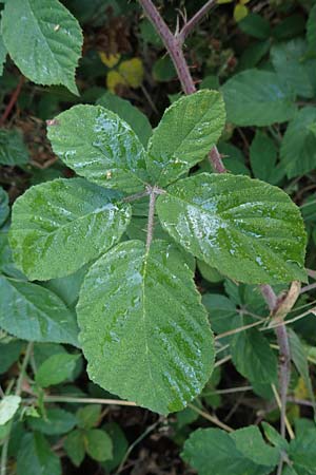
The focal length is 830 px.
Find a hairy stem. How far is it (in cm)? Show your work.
Pixel: (151, 219)
Opposite edges: (147, 249), (153, 189)
Apparent size = √((153 - 147)² + (249 - 189)²) = 60 px
Physical size ≈ 2.6 cm
Depth = focal length · physical size / apparent size = 830 · 2.6 / 60 = 36.0 cm
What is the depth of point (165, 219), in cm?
35.2
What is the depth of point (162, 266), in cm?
35.4
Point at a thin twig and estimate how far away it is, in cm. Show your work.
Pixel: (87, 400)
Opposite edges: (32, 399), (136, 404)
Apparent size = √((136 - 32)² + (404 - 399)²) = 104 px
Physical size ≈ 6.8 cm
Depth = focal length · physical size / apparent size = 830 · 6.8 / 104 = 54.3 cm
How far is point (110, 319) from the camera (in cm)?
34.9
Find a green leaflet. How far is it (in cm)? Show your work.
Pixel: (144, 325)
Opposite edges: (123, 243), (168, 412)
Apparent size = √((168 - 123)² + (412 - 243)²) = 175 px
Physical size ≈ 7.4 cm
Depth = focal length · physical size / apparent size = 830 · 7.4 / 175 = 35.1 cm
